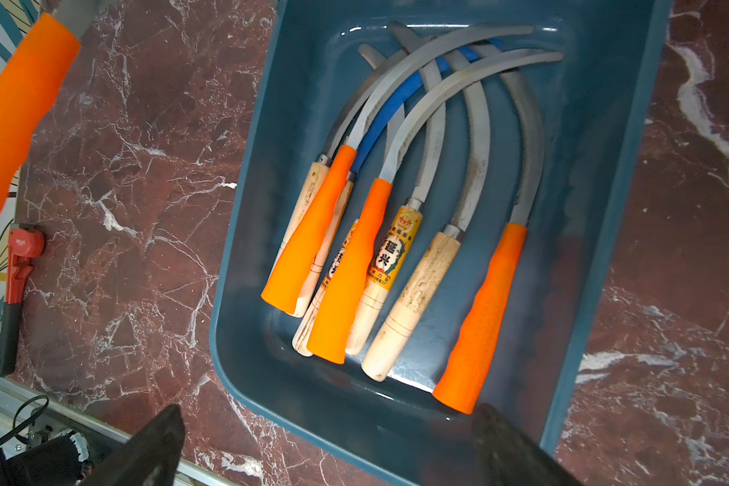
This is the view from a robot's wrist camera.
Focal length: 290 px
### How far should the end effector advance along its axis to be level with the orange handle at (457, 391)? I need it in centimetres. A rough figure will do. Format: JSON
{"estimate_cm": 10}

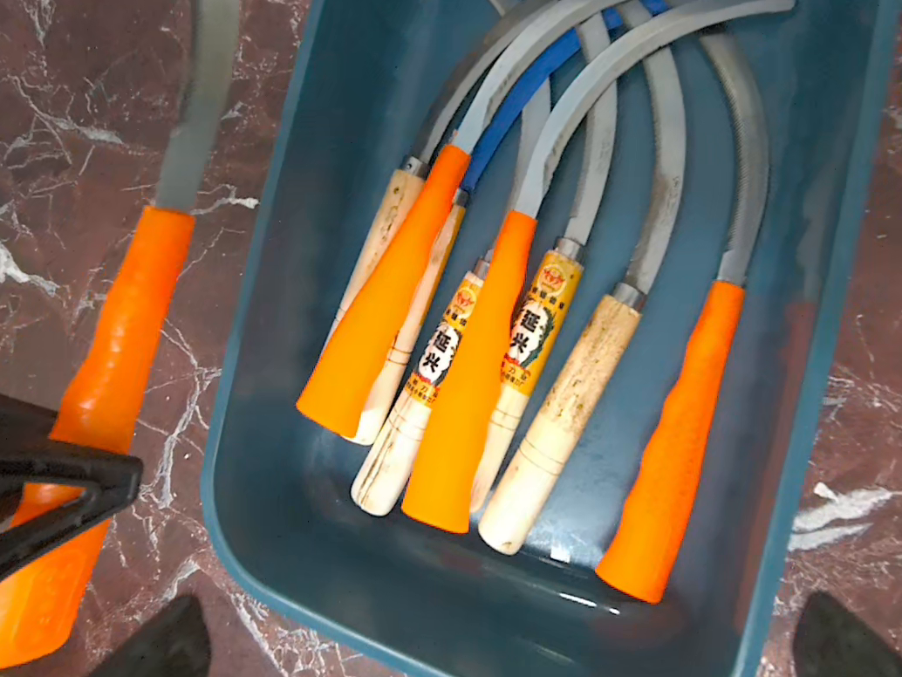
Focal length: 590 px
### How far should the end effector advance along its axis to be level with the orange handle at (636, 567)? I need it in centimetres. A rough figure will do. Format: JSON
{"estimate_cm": 13}

